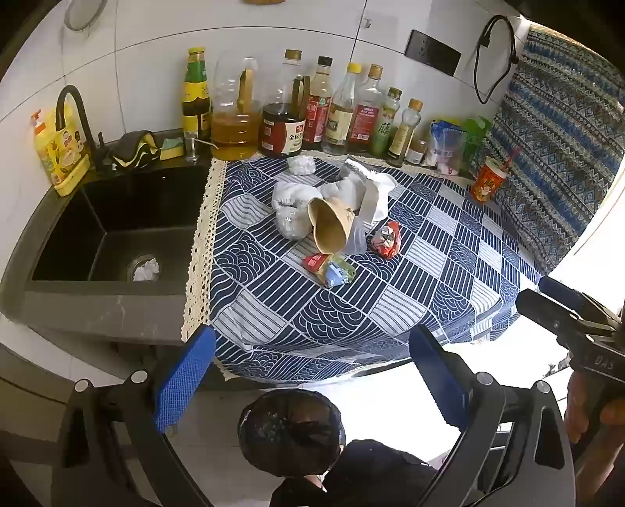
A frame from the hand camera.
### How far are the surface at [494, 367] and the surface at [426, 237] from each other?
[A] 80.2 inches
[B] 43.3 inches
B

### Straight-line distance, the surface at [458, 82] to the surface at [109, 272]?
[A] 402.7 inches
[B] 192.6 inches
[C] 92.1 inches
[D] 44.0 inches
D

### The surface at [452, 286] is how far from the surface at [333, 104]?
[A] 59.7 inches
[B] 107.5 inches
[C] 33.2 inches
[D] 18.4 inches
D

